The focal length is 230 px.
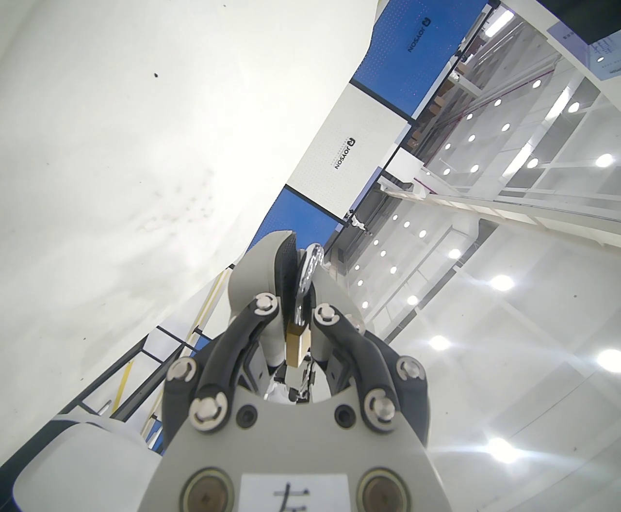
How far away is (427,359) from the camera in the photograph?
8.61 m

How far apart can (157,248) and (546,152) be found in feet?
36.11

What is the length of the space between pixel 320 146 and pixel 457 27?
182.1 centimetres

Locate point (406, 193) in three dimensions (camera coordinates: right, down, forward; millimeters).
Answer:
(5441, -3323, 12085)

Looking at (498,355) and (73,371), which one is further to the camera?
(498,355)

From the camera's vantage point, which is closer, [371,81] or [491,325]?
[371,81]

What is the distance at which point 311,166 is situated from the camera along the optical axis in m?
2.96

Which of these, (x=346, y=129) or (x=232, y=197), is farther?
(x=346, y=129)

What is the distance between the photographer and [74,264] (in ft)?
0.44

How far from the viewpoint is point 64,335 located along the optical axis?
0.17 meters

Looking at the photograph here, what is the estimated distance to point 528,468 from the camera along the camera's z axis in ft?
16.11

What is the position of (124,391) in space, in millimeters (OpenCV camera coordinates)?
(-2119, 1604, 2630)

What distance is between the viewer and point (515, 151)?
25.386ft

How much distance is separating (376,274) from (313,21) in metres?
12.52

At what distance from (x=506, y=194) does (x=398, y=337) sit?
6.80 meters

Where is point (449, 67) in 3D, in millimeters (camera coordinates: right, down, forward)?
(1553, -2006, 2311)

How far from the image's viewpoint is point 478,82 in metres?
10.82

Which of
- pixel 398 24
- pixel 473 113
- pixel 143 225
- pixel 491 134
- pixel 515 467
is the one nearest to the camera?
pixel 143 225

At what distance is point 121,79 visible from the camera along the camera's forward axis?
0.09m

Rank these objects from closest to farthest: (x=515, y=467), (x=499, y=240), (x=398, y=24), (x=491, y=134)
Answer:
(x=398, y=24) → (x=515, y=467) → (x=499, y=240) → (x=491, y=134)

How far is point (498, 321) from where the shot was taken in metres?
7.00

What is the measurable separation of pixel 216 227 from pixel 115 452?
425mm

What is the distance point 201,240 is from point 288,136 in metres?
0.21
